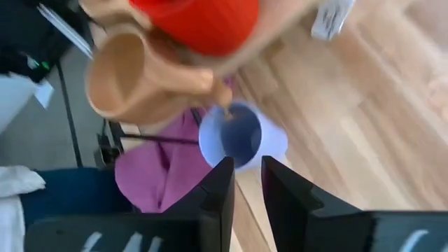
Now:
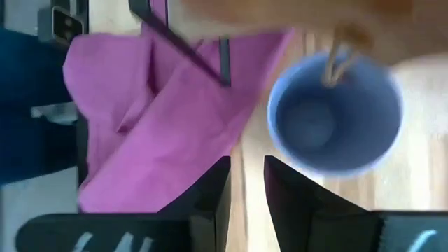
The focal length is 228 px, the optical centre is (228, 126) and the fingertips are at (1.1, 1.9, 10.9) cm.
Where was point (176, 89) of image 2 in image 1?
[178, 162]
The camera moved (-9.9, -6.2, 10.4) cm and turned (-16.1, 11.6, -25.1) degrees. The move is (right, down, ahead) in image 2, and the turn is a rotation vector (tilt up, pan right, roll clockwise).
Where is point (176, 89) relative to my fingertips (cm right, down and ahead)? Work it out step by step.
Match in image 1: (178, 162)
Lens distortion: small
Corrected for the turn = (178, 162) rotated by (16.1, -11.6, 25.1) degrees = (130, 62)
Parallax in x = 130 − 176 = -46 px
Pixels from centre = 130 − 228 = -98 px
Depth = (focal length × move right − pixels from centre × move ahead) ÷ parallax = (228 × (-9.9) − (-98) × 10.4) ÷ (-46) = (-2257.2 − (-1019.2)) ÷ (-46) = -1238 ÷ (-46) = 26.9 cm
Right of the camera = (x − centre x) × depth ÷ focal length = (176 − 228) × 26.9 ÷ 228 = -6.1 cm
Down from the camera = (y − centre y) × depth ÷ focal length = (89 − 126) × 26.9 ÷ 228 = -4.4 cm
From the fingertips = (right, down, depth) − fingertips = (-6.1, -4.4, 26.9) − (1.1, 1.9, 10.9) = (-7.2, -6.3, 16.0) cm
Between the fingers? no
